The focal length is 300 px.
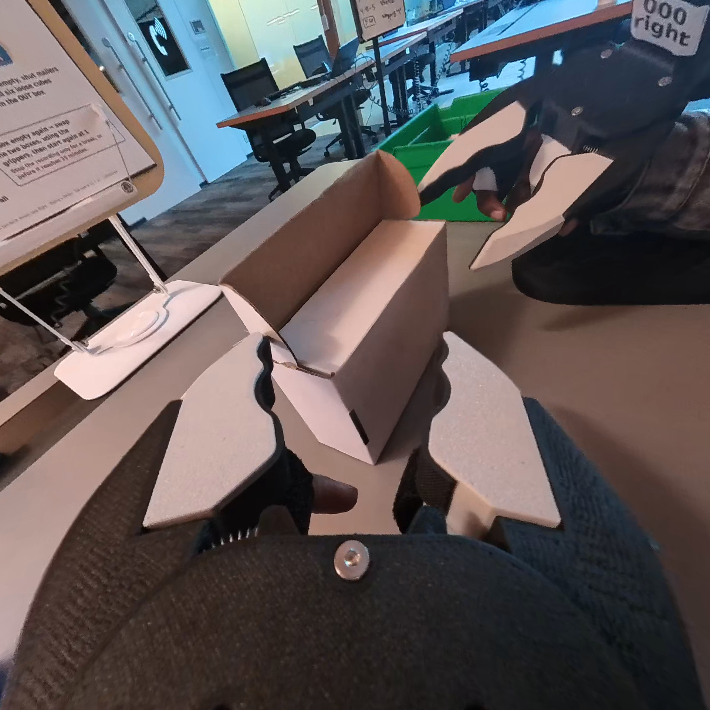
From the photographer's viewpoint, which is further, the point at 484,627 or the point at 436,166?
the point at 436,166

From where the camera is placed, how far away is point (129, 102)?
353.9 cm

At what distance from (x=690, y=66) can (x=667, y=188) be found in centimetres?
7.9

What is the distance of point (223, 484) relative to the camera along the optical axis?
0.065 metres

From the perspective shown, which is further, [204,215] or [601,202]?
[204,215]

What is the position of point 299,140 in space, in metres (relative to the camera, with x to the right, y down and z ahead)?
(-0.495, -1.907, 2.651)

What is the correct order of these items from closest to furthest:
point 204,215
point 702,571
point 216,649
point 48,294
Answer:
point 216,649 < point 702,571 < point 48,294 < point 204,215

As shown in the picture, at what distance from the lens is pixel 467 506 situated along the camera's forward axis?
2.54 inches

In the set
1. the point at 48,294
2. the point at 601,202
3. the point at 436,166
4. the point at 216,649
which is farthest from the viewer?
the point at 48,294

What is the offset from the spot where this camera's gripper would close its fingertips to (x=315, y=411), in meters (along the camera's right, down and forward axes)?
(-0.025, 0.046, 0.047)

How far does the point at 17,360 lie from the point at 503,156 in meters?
3.230

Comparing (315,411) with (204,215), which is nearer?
(315,411)

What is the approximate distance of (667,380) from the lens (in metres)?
0.201

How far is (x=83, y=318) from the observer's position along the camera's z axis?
2.341 metres

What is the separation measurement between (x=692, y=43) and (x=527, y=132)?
0.077 metres

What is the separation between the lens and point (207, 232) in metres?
3.033

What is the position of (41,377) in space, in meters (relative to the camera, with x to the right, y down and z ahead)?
(-0.459, 0.033, 0.435)

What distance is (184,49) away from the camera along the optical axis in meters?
3.922

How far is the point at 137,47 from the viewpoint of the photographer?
352.1cm

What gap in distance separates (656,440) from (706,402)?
44mm

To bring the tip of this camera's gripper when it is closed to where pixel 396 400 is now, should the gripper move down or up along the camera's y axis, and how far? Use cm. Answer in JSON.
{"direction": "down", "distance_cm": 4.3}

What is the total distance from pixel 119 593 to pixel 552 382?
255 millimetres

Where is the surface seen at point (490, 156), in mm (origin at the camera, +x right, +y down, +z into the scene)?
(95, -138, 207)

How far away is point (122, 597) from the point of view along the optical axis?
49 millimetres

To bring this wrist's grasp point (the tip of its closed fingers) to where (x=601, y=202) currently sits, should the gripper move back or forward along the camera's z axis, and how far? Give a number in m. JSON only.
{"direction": "forward", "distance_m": 0.029}

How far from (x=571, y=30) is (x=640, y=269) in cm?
162.6

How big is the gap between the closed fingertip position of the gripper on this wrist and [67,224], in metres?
0.394
